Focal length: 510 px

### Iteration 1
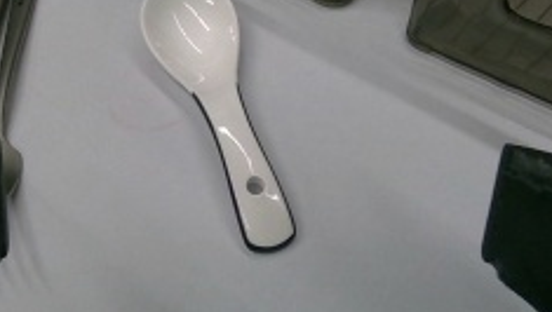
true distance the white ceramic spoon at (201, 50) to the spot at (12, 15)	0.107 m

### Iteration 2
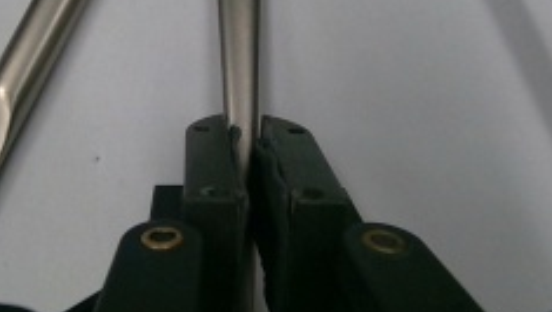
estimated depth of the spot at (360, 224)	0.076 m
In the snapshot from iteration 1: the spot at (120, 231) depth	0.172 m
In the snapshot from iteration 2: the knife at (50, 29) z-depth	0.113 m
